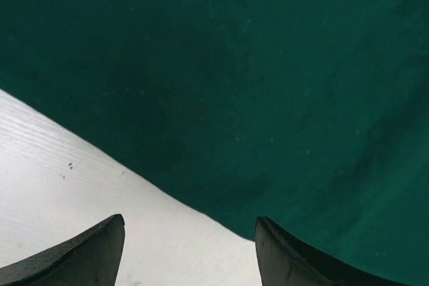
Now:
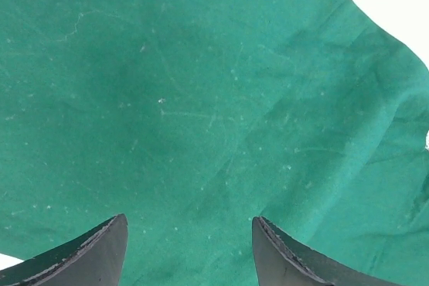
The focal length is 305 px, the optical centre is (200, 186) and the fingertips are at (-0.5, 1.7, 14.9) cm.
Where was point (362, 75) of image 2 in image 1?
out of view
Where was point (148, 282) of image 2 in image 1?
[232, 200]
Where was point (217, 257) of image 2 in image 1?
[313, 178]
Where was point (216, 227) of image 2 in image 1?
[316, 141]
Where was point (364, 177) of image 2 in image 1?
out of view
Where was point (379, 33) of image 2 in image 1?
out of view
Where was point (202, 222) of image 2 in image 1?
[303, 133]
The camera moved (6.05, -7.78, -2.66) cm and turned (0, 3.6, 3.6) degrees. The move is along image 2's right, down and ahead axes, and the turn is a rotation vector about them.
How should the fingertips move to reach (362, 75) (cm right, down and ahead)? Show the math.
Same point in image 1: out of view, so can't triangulate
Depth by eye ≈ 23.2 cm
Right of the camera ≈ 12.5 cm
Down from the camera ≈ -8.5 cm
From the fingertips = (right, down, depth) − fingertips = (12.5, -8.5, 23.2) − (-0.5, 1.7, 14.9) = (13.0, -10.2, 8.3) cm
Is that point where the fingertips would close? no
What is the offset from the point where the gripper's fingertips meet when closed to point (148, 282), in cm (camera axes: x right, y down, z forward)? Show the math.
Same point in image 1: (232, 200)
Lens distortion: small
Corrected for the turn = (232, 200) rotated by (0, -3.6, -3.6) degrees = (214, 199)
Parallax in y = 199 − 282 = -83 px
Pixels from centre = 199 − 186 = 13 px
Depth = (focal length × move down − pixels from centre × move ahead) / parallax = (305 × (-7.78) − 13 × (-2.66)) / (-83) = (-2372.9 − (-34.58)) / (-83) = -2338.32 / (-83) = 28.2 cm
Right of the camera = (x − centre x) × depth / focal length = (148 − 200) × 28.2 / 305 = -4.8 cm
Down from the camera = (y − centre y) × depth / focal length = (282 − 186) × 28.2 / 305 = 8.9 cm
From the fingertips = (right, down, depth) − fingertips = (-4.8, 8.9, 28.2) − (-0.5, 1.7, 14.9) = (-4.3, 7.2, 13.3) cm
Is that point where the fingertips would close? no
